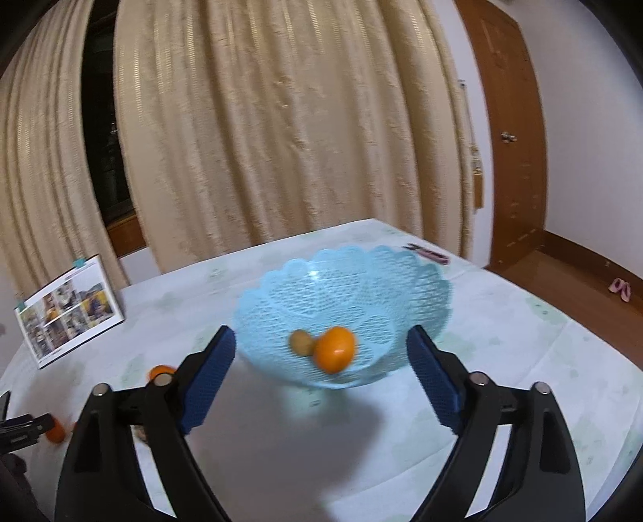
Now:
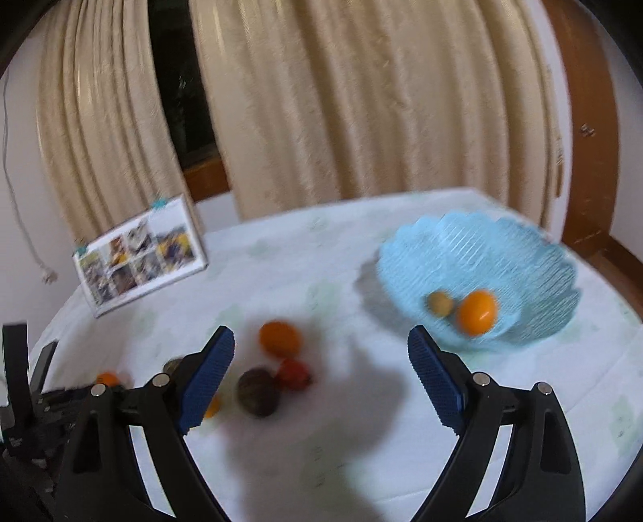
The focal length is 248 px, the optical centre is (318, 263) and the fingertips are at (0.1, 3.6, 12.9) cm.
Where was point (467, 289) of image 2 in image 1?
[337, 324]
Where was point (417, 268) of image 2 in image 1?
[285, 310]
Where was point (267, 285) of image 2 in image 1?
[168, 335]
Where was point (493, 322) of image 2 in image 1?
[354, 355]
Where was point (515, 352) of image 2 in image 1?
[379, 383]
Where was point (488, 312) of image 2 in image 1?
[345, 347]
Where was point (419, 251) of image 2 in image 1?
[287, 294]
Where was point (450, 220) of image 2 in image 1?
[323, 257]
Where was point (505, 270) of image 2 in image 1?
[384, 297]
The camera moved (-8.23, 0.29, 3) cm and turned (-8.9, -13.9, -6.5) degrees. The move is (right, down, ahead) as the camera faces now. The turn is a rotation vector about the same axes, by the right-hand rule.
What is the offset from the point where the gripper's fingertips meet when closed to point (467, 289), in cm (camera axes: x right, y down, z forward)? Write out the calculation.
Same point in image 1: (337, 324)
Lens distortion: too large to triangulate
Depth ≈ 23.8 cm
Right of the camera ≈ 16.4 cm
Down from the camera ≈ 2.8 cm
Offset = (right, down, depth) - fingertips = (16.4, 2.8, 23.8) - (0.1, 3.6, 12.9) = (16.3, -0.8, 10.9) cm
Between the fingers? no
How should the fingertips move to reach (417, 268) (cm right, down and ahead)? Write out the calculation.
Same point in image 1: (285, 310)
Lens distortion: too large to triangulate
Depth ≈ 27.0 cm
Right of the camera ≈ 11.4 cm
Down from the camera ≈ 0.5 cm
Offset = (right, down, depth) - fingertips = (11.4, 0.5, 27.0) - (0.1, 3.6, 12.9) = (11.3, -3.1, 14.1) cm
Between the fingers? no
